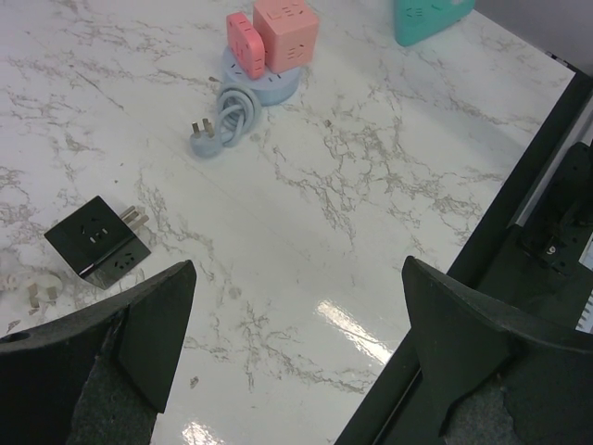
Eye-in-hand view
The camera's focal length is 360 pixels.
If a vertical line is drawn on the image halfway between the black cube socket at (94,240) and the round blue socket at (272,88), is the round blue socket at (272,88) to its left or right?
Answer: Right.
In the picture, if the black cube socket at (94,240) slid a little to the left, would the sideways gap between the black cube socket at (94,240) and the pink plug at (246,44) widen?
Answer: Yes.
